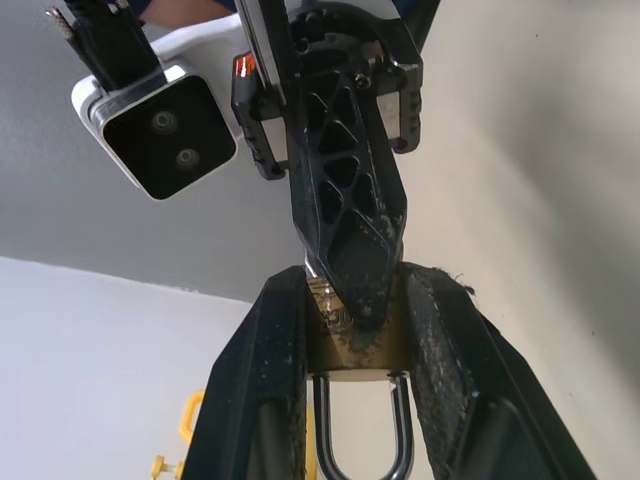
Tell me the distance between the camera and the padlock located at (345,351).
Roughly 81 millimeters
Tell me the distance between the camera and the spot at (243,369).
Roughly 63 millimeters
Tell me the distance between the camera and the spot at (527,223).
Roughly 237 millimeters
Tell me the distance between the camera and the spot at (37,146).
Roughly 676 millimeters
Tell me the distance between the camera and the spot at (346,358).
Roughly 81 millimeters
